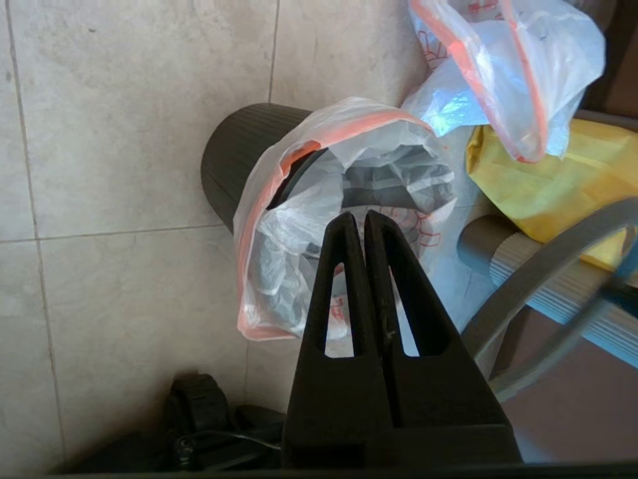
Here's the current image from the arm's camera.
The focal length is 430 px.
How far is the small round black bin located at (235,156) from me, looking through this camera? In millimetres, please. 514 mm.
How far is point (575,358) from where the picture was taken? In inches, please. 44.3 in.
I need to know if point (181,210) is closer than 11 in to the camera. No.
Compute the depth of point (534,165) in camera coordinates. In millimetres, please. 800 mm.
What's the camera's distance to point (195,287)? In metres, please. 0.693 m.
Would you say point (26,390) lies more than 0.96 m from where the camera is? No.
